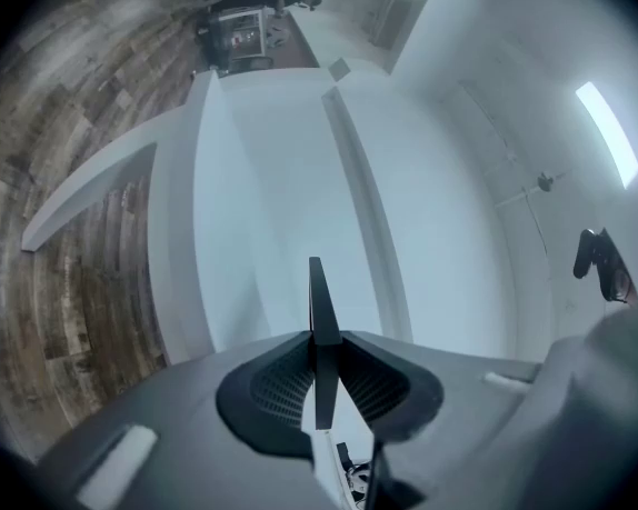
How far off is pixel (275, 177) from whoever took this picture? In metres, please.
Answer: Relative to the camera, pixel (275, 177) sits at a depth of 1.156 metres.
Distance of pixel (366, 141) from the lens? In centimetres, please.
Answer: The z-distance from the camera to pixel (366, 141) is 113.3 centimetres.
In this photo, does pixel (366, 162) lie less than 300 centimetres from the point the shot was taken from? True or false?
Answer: True
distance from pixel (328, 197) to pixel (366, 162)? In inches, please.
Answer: As the crow flies, pixel (328, 197) to pixel (366, 162) is 15.7 inches.
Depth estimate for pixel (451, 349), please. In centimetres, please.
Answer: The distance from the camera to pixel (451, 349) is 99.1 centimetres.
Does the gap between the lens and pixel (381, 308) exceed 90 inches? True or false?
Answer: False
